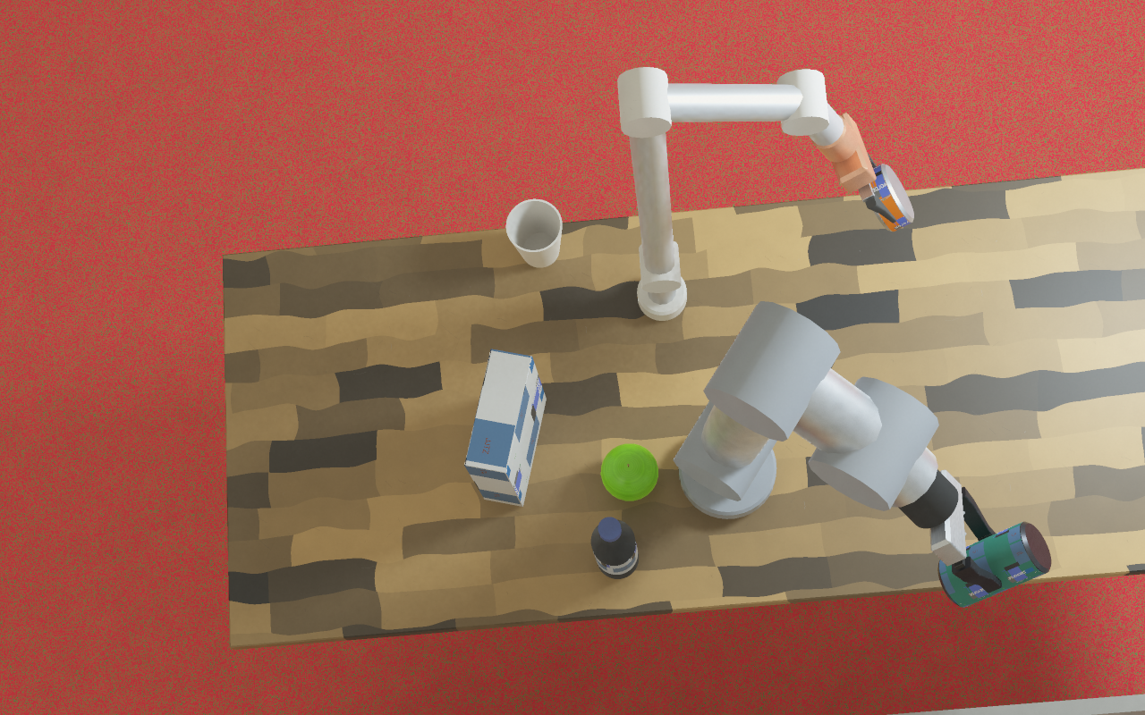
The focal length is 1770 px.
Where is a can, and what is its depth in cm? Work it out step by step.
Pixel: (1002, 559)
Opposite edges: (983, 539), (1005, 590)
Size in pixels = √((1005 - 983)² + (590 - 539)²) = 56 px
Real size ≈ 6.5 cm
Distance = focal length · real size / size in pixels = 1770 · 6.5 / 56 = 205.4 cm
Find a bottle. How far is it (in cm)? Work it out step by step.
Pixel: (614, 548)
Opposite edges: (594, 553), (635, 541)
Size in pixels = √((635 - 594)² + (553 - 541)²) = 43 px
Real size ≈ 5.7 cm
Distance = focal length · real size / size in pixels = 1770 · 5.7 / 43 = 234.6 cm
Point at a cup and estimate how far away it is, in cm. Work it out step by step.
Pixel: (535, 231)
Opposite edges: (534, 199), (534, 266)
Size in pixels = 266 - 199 = 67 px
Real size ≈ 9.8 cm
Distance = focal length · real size / size in pixels = 1770 · 9.8 / 67 = 258.9 cm
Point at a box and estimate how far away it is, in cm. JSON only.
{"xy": [506, 427], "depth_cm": 235.7}
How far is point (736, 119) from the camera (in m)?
2.019
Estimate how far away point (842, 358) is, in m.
2.583
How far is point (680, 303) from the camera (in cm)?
258.9
